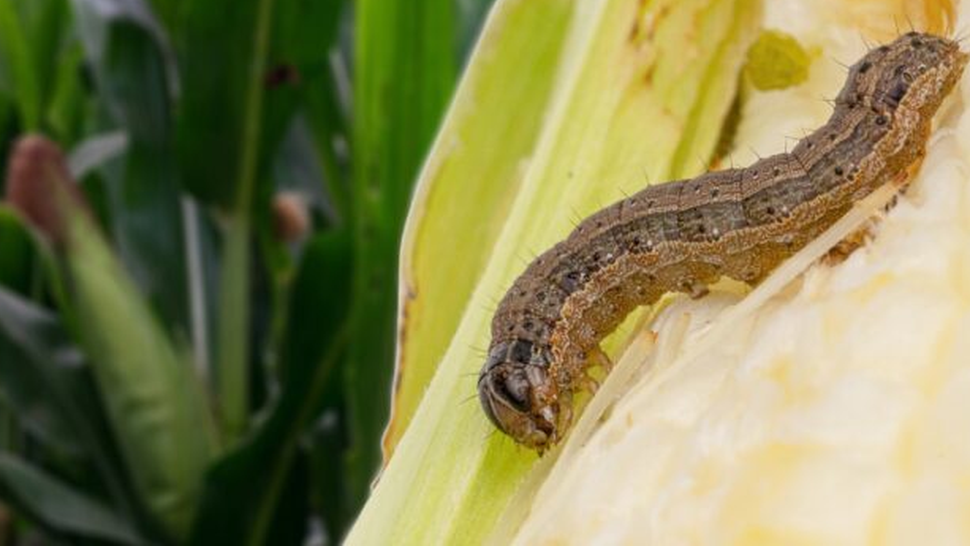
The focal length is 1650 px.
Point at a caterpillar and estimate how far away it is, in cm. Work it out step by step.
Location: (701, 236)
Edges: (478, 388), (967, 56)
Size in the image = sqrt((967 - 478)^2 + (388 - 56)^2) = 591 px
True size: about 3.1 cm
Distance = focal length * true size / size in the image = 1650 * 3.1 / 591 = 8.7 cm
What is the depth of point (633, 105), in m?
0.082
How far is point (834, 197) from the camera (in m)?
0.084
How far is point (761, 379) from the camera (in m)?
0.062
